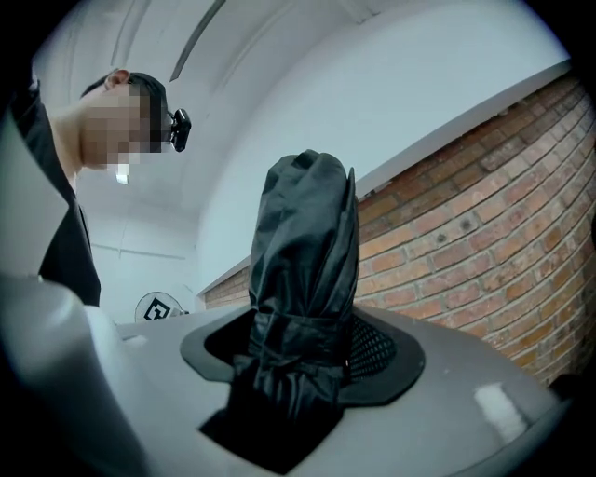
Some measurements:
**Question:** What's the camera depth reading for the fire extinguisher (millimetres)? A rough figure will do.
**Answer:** not in the image

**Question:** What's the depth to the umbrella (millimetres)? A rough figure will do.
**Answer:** 81 millimeters

